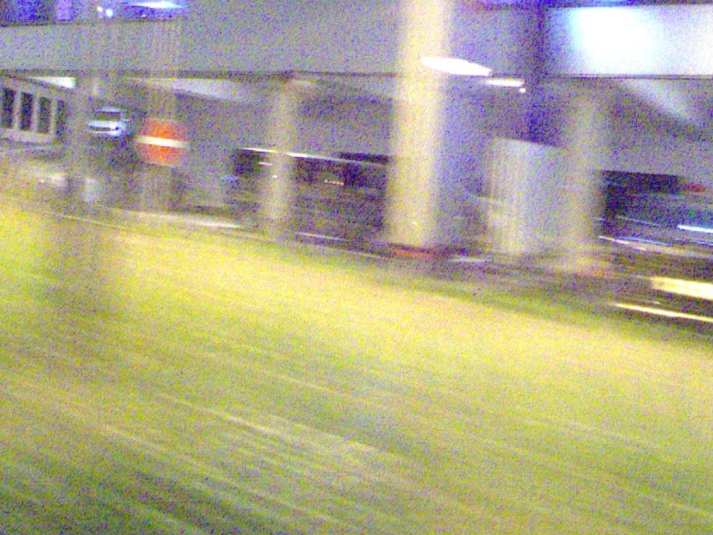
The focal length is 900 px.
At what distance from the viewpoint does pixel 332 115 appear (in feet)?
95.2

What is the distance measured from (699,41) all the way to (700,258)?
5.53m

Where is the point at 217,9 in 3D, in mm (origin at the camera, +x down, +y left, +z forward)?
(-4785, 2673, 17232)

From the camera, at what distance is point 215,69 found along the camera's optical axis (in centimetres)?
1733

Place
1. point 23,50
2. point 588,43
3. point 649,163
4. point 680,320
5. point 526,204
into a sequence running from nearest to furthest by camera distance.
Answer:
point 680,320
point 526,204
point 588,43
point 23,50
point 649,163

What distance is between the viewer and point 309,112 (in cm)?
2789

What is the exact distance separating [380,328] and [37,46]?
15980 mm

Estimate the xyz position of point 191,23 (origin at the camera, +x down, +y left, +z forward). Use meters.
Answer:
(-4.61, 3.22, 17.64)

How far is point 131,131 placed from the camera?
36964 mm

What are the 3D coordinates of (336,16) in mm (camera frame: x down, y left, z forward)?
(-4262, 330, 15599)

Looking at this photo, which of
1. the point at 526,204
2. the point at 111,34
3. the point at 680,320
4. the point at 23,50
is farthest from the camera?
the point at 23,50

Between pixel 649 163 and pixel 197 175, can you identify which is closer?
pixel 649 163

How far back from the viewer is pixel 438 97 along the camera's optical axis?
9.85 meters

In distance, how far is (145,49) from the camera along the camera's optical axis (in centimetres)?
1837

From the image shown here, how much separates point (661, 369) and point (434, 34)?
4639mm

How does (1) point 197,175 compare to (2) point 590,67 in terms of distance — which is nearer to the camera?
(2) point 590,67

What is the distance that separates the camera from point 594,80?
43.8 feet

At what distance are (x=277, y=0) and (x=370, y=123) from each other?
1236 centimetres

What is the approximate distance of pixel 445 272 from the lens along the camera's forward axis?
10527 mm

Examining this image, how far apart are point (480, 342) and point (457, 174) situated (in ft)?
12.3

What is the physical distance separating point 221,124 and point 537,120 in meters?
20.9

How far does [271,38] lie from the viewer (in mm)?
16456

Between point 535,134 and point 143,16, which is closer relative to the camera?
point 535,134
